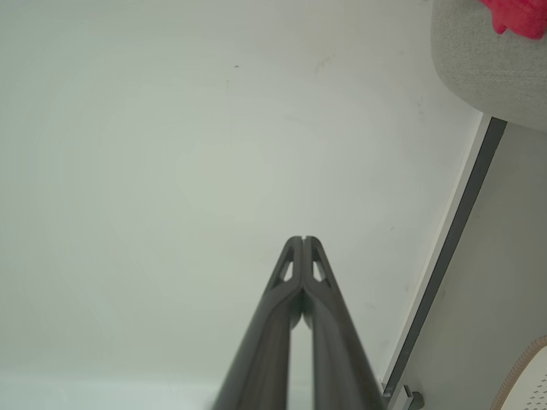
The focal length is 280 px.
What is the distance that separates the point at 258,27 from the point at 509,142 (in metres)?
0.575

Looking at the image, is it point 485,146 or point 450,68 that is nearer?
point 450,68

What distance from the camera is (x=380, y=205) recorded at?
0.670 meters

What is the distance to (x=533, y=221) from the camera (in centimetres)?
48.4

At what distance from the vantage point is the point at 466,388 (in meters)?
0.609

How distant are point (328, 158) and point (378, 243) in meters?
0.273

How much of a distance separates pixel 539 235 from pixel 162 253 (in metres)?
0.848

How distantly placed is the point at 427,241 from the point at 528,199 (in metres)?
0.255

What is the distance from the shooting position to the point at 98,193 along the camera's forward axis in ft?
2.229

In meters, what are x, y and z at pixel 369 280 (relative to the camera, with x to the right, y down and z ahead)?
(0.277, 0.218, 0.768)

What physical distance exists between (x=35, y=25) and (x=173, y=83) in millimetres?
248

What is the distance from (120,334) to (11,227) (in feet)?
1.346

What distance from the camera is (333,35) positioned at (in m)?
0.529

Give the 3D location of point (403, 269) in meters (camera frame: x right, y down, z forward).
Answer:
(0.370, 0.184, 0.749)

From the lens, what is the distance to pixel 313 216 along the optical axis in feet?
2.258

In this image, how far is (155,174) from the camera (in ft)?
2.162

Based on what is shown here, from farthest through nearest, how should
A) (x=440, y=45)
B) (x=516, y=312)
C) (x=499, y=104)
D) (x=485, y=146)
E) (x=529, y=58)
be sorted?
(x=485, y=146)
(x=516, y=312)
(x=440, y=45)
(x=499, y=104)
(x=529, y=58)

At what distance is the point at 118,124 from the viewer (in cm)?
61.5

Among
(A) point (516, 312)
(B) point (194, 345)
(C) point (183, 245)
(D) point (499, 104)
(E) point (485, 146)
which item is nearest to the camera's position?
(D) point (499, 104)

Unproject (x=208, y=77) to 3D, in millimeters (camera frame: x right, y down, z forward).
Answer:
(-122, -244, 571)

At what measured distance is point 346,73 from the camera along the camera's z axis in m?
0.554

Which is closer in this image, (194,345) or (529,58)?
(529,58)

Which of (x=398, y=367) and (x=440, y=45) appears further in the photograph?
(x=398, y=367)
